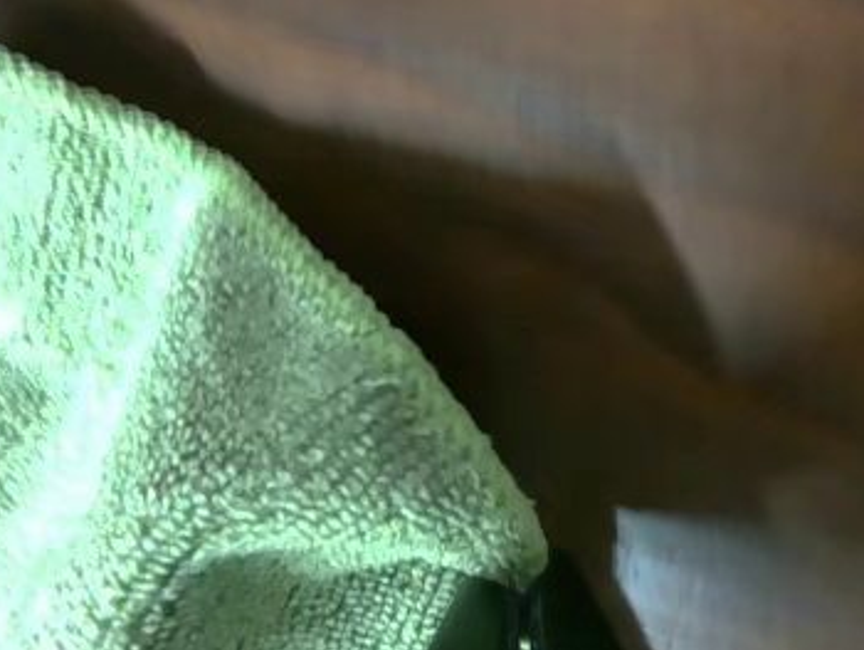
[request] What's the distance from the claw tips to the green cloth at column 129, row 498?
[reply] I'd put it at 5.7 cm.
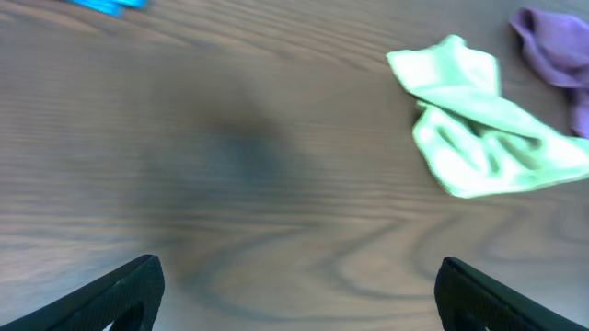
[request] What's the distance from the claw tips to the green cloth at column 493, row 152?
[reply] I'd put it at 34.9 cm.
